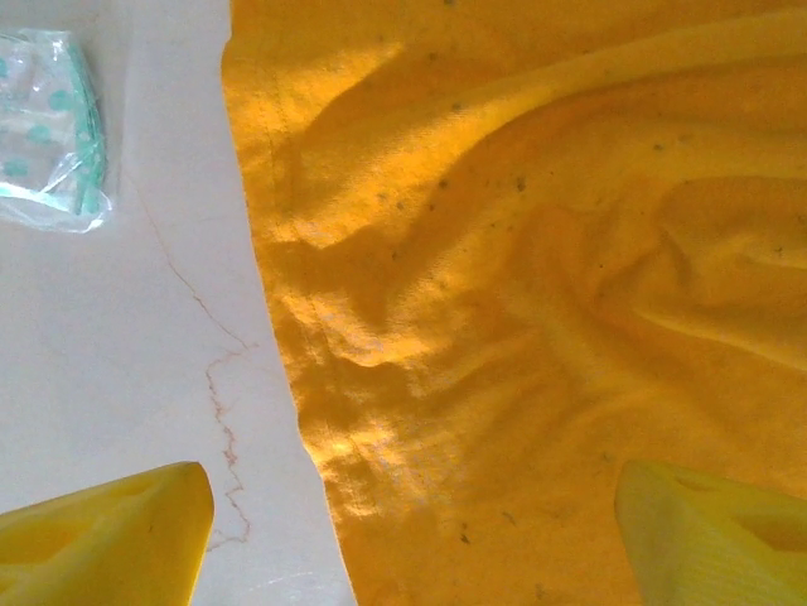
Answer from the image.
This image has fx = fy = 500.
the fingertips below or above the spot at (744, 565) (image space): above
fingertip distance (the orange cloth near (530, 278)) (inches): 4
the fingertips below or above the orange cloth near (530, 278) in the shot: below
